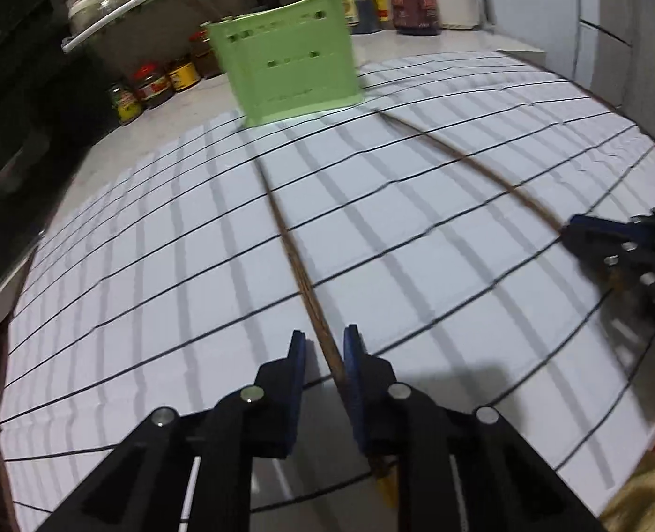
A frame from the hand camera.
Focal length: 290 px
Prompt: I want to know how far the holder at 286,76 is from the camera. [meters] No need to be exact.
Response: 0.25 m.

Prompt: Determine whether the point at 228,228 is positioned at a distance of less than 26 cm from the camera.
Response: Yes.

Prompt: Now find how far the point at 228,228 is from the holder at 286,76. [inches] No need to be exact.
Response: 7 in.

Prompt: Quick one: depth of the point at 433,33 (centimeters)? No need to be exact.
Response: 48 cm.

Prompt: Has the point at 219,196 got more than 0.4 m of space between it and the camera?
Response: No.

